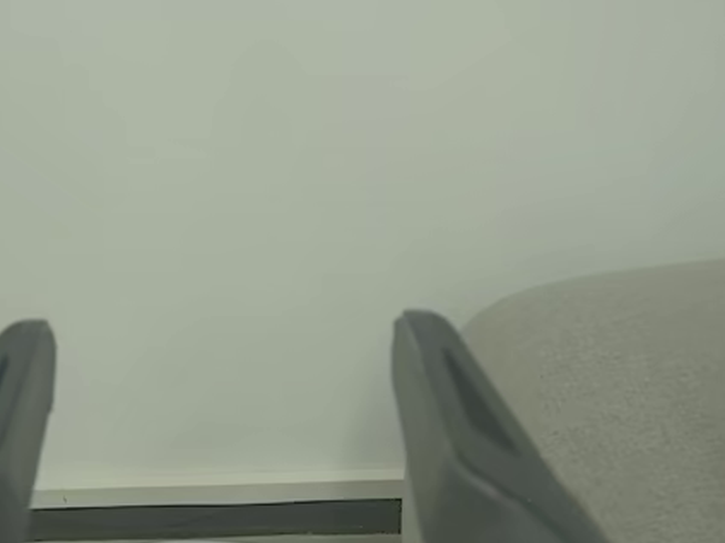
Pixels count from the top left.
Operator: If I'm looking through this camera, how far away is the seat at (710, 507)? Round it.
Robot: approx. 34 cm
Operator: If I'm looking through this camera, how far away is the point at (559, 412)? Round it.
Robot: approx. 41 cm
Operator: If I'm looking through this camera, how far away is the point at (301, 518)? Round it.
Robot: approx. 80 cm
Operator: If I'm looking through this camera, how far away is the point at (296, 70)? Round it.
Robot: approx. 59 cm
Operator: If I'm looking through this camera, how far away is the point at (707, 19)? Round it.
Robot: approx. 60 cm
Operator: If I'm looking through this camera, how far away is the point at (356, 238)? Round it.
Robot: approx. 66 cm
